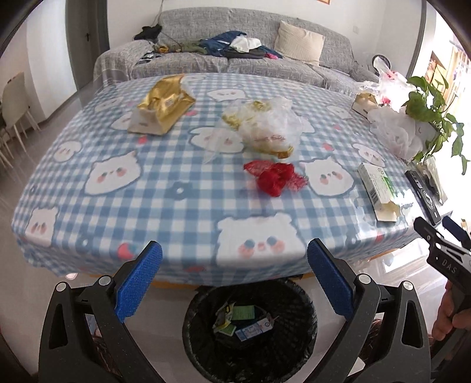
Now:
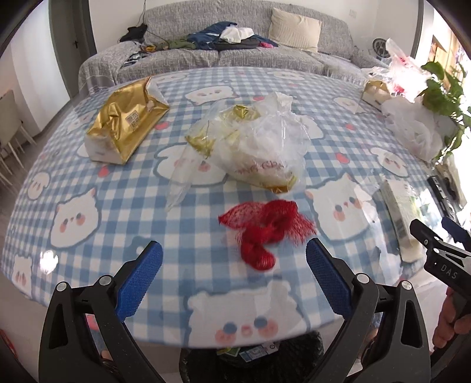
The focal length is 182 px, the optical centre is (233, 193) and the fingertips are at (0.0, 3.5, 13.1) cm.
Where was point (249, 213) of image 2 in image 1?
[262, 168]
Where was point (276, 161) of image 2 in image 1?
[280, 135]
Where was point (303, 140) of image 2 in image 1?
[299, 127]
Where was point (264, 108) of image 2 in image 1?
[274, 104]
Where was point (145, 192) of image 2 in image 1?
[183, 154]
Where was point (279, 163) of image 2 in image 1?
[282, 137]
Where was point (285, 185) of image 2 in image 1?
[286, 151]
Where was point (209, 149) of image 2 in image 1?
[238, 124]
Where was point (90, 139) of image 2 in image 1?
[138, 112]
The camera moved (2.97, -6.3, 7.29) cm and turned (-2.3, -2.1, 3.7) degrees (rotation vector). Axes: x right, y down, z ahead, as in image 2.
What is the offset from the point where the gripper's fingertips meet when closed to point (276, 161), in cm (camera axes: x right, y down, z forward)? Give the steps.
Match in image 1: (280, 135)
Lens distortion: too large to triangulate
Depth by eye ≈ 15.2 cm
Right of the camera ≈ 3.7 cm
Down from the camera ≈ -2.8 cm
Offset = (right, down, depth) - fingertips = (3.7, -2.8, 15.2) - (0.0, 3.5, 13.1) = (3.7, -6.3, 2.1) cm
Between the fingers? no
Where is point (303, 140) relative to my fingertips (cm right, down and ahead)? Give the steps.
Match in image 1: (299, 127)
Lens distortion: too large to triangulate
Depth by eye ≈ 17.3 cm
Right of the camera ≈ 7.3 cm
Down from the camera ≈ -5.5 cm
Offset = (right, down, depth) - fingertips = (7.3, -5.5, 17.3) - (0.0, 3.5, 13.1) = (7.3, -9.0, 4.2) cm
Between the fingers? no
